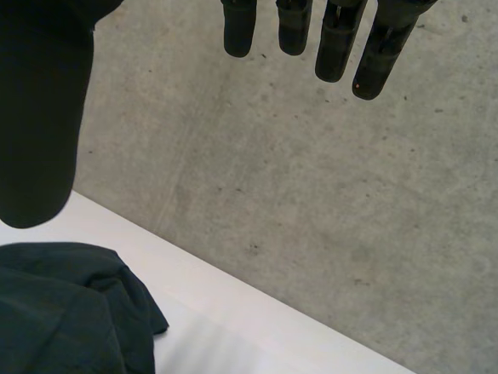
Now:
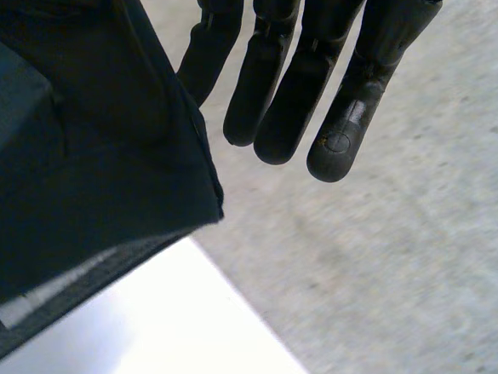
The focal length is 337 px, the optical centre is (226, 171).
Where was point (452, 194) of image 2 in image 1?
[429, 170]
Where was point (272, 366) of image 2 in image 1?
[352, 359]
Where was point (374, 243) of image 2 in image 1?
[388, 229]
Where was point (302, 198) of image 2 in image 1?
[319, 217]
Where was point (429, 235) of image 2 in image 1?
[427, 207]
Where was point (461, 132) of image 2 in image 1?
[414, 122]
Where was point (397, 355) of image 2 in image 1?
[446, 311]
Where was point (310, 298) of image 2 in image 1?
[359, 293]
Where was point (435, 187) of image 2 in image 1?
[414, 169]
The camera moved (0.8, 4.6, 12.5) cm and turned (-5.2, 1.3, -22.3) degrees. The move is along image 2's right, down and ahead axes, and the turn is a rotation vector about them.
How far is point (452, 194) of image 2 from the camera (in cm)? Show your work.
In image 1: (429, 170)
Lens distortion: small
Without the rotation = (429, 170) rotated by (5.2, -1.3, 22.3) degrees = (409, 215)
Parallax in x = 409 - 452 = -43 px
Pixels from centre = 409 - 226 = 183 px
Depth = (focal length · move right - pixels from centre · move ahead) / parallax = (337 · 0.8 - 183 · 12.5) / (-43) = (269.6 - 2287.5) / (-43) = -2017.9 / (-43) = 46.9 cm
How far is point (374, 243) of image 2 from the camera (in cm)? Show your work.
In image 1: (388, 229)
Lens distortion: small
Without the rotation = (388, 229) rotated by (5.2, -1.3, 22.3) degrees = (349, 252)
Parallax in x = 349 - 374 = -25 px
Pixels from centre = 349 - 226 = 123 px
Depth = (focal length · move right - pixels from centre · move ahead) / parallax = (337 · 0.8 - 123 · 12.5) / (-25) = (269.6 - 1537.5) / (-25) = -1267.9 / (-25) = 50.7 cm
